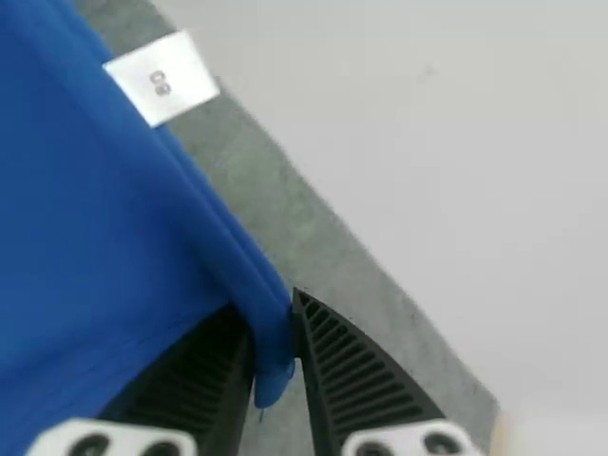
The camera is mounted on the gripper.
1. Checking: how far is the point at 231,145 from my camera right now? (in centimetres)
30.8 centimetres
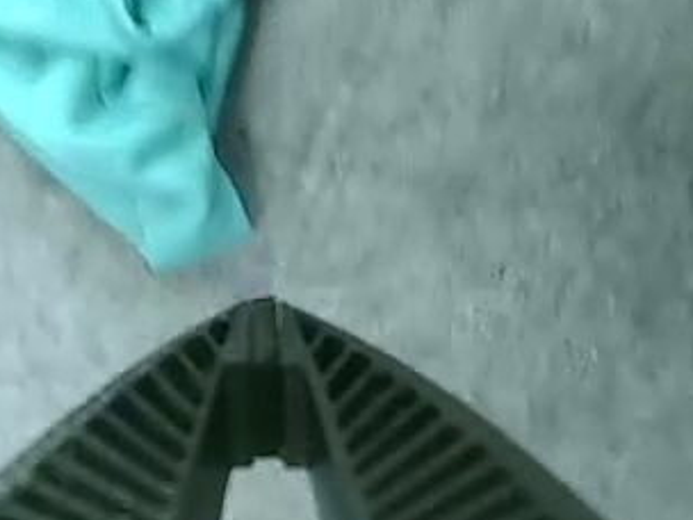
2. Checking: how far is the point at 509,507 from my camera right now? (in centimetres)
9.6 centimetres
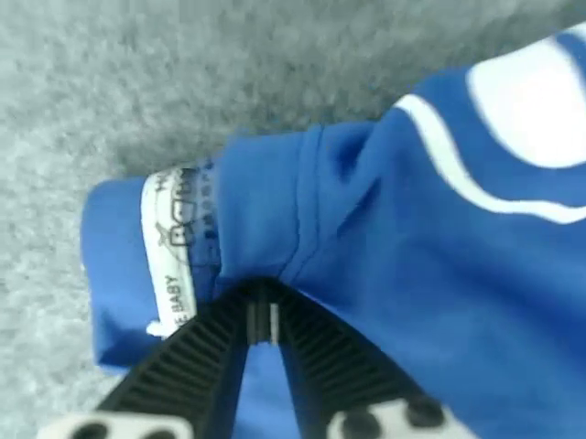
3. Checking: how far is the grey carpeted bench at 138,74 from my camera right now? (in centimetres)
10.7 centimetres
